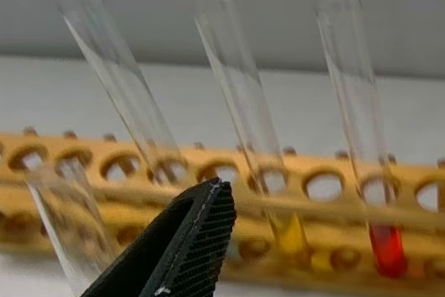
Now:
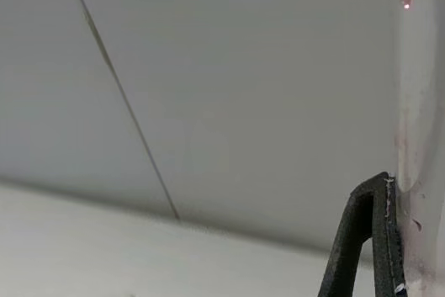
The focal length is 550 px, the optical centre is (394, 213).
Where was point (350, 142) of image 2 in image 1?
out of view
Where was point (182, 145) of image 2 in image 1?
out of view
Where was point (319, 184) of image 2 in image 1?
out of view
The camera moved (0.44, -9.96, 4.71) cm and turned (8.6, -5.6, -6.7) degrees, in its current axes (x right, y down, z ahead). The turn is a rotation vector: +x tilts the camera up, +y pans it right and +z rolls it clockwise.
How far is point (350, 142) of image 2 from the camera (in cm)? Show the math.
Same point in image 1: out of view, so can't triangulate
Depth ≈ 38.4 cm
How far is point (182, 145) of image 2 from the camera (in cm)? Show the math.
Same point in image 1: out of view, so can't triangulate
Depth ≈ 44.8 cm
